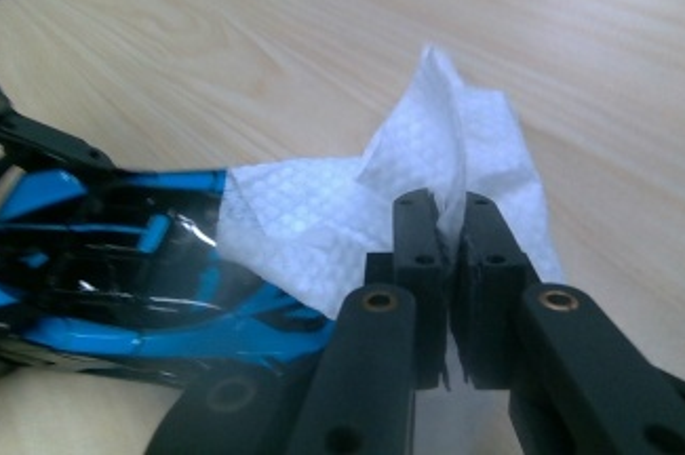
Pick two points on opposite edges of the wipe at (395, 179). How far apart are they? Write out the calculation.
Real size ≈ 8.5 cm
Edges: (222, 207), (530, 158)
Size in pixels = √((530 − 222)² + (207 − 158)²) = 312 px
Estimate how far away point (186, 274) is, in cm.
12.0
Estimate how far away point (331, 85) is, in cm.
20.2
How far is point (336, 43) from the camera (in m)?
0.221
